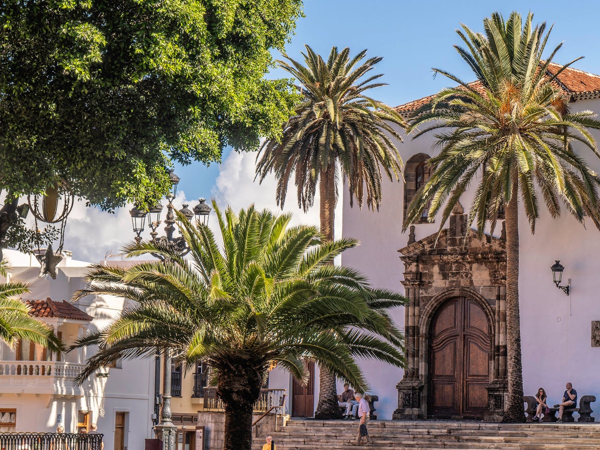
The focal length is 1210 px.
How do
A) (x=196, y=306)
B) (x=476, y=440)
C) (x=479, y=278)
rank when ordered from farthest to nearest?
(x=479, y=278), (x=476, y=440), (x=196, y=306)

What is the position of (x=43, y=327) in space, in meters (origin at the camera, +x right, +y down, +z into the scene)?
(-5.48, 2.18, 25.99)

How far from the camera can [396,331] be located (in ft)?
68.9

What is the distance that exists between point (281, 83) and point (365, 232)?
19382 mm

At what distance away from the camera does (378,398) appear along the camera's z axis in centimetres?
3769

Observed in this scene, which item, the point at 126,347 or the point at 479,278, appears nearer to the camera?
the point at 126,347

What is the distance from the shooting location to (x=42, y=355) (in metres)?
36.2

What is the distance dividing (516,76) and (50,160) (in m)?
18.5

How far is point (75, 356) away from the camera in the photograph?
37.1 metres

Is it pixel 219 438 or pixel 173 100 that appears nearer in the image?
pixel 173 100

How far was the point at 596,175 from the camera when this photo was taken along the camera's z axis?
32.9m

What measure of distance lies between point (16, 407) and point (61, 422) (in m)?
1.35

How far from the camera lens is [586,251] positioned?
114 feet

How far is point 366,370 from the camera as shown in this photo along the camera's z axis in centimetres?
3847

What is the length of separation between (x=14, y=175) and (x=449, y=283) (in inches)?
845

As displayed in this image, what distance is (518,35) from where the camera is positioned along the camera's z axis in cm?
3347

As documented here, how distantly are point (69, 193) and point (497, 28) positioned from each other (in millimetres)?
17463

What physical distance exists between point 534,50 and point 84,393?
16434 millimetres

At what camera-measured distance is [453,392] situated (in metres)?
36.9

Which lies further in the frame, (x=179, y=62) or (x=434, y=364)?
(x=434, y=364)

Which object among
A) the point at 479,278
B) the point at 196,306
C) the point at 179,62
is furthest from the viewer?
the point at 479,278

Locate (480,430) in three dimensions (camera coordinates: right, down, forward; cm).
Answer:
(448, 509, 3041)

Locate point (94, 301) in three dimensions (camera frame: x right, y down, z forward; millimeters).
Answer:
(-6623, 2453, 39165)
